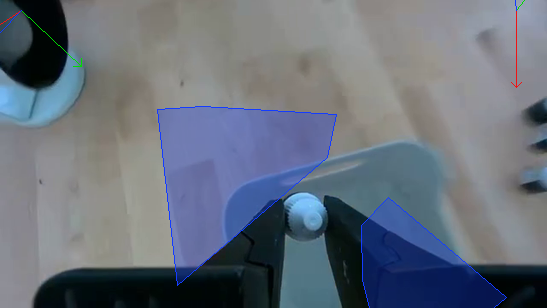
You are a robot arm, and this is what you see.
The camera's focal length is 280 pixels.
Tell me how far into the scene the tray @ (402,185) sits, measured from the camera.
Approx. 22.7 cm
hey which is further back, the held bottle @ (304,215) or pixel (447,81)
Pixel (447,81)
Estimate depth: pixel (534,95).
Approx. 23.7 cm
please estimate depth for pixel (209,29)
Approx. 30.5 cm
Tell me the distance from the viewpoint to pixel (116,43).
Approx. 31.9 cm
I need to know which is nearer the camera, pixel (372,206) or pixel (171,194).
Pixel (372,206)
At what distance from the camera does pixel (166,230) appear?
Approx. 25.2 cm
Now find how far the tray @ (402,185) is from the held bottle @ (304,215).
Approx. 16.4 cm
